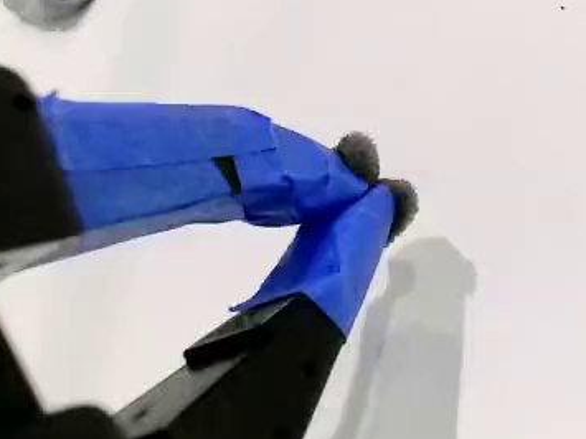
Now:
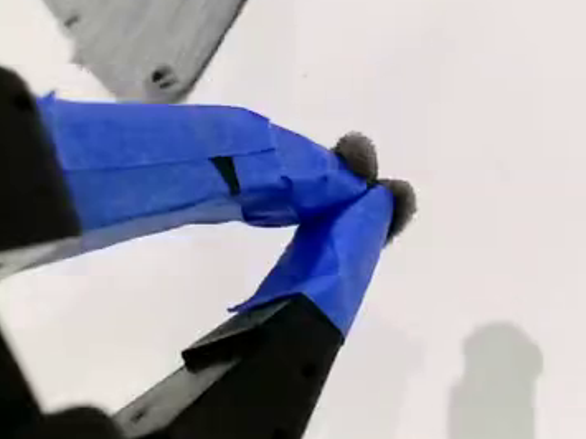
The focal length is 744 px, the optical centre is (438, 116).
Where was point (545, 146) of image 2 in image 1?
[444, 44]
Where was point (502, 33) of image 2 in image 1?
out of view
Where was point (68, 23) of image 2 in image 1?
out of view
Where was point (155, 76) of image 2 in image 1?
out of view
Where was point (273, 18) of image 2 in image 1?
out of view
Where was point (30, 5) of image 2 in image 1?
out of view
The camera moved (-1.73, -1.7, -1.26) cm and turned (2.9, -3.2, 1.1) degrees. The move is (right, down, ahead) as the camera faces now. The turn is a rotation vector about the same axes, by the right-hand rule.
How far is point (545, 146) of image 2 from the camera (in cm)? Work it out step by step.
Same point in image 1: (444, 44)
Lens distortion: small
Corrected for the turn = (444, 44) rotated by (-2.9, 3.2, -1.1) degrees = (485, 81)
Disparity in y = 81 - 146 = -65 px
Pixels from centre = 81 - 116 = -35 px
Depth = (focal length * move down - pixels from centre * move ahead) / disparity = (744 * (-1.7) - (-35) * (-1.26)) / (-65) = (-1264.8 - 44.1) / (-65) = -1308.9 / (-65) = 20.1 cm
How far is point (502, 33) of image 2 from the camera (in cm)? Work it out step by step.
Same point in image 1: out of view, so can't triangulate
Estimated depth ~ 22.9 cm
